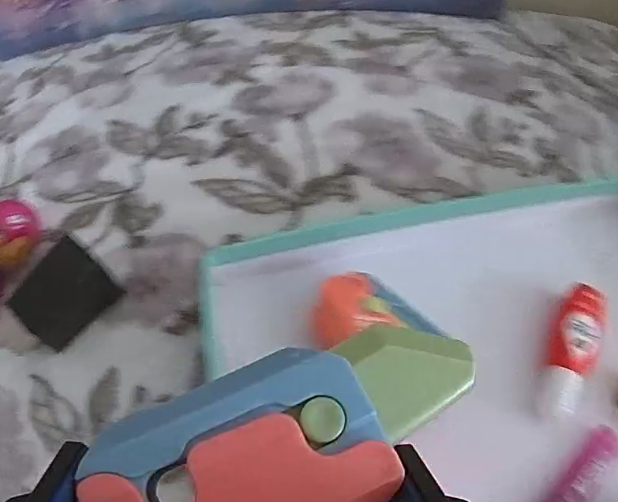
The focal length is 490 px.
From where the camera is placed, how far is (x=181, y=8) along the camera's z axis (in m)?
0.388

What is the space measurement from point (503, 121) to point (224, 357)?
258 mm

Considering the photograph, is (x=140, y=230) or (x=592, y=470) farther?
(x=140, y=230)

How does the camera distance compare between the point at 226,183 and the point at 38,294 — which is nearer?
the point at 38,294

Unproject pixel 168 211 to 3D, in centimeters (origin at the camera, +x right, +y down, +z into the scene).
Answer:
(-8.3, -2.4, 28.1)

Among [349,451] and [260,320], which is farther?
[260,320]

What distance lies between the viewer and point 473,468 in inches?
8.05

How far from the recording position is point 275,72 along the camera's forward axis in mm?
351

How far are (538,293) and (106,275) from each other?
9.25 inches

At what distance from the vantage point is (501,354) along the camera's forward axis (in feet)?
0.772

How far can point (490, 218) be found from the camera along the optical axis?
0.869ft

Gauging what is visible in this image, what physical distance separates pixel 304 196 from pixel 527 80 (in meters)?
0.230

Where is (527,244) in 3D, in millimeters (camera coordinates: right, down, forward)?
(131, -7, 270)

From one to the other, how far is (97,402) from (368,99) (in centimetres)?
26.5

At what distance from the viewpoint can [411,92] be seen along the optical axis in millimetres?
341

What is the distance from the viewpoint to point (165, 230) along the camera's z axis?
10.77 inches

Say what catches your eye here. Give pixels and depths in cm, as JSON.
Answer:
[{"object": "pink-and-blue plastic toy", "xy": [248, 474], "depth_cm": 9.2}, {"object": "pink tube", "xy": [575, 482], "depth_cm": 19.0}, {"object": "red-and-white bottle", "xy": [575, 347], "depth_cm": 21.6}]

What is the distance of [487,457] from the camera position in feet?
0.680
